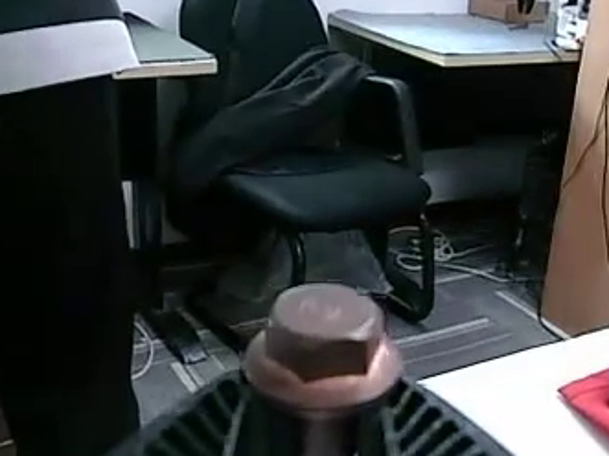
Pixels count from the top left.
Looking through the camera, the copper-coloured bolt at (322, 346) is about 12cm away.
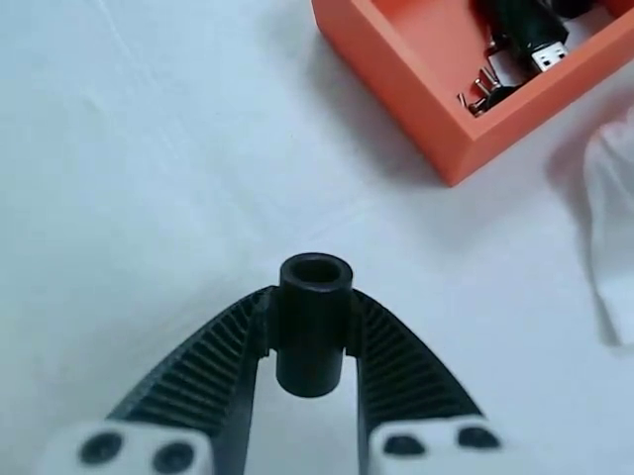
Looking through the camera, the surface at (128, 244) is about 21cm away.
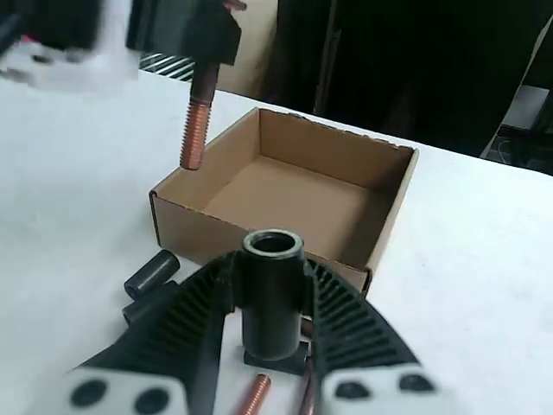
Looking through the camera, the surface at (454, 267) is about 30cm away.
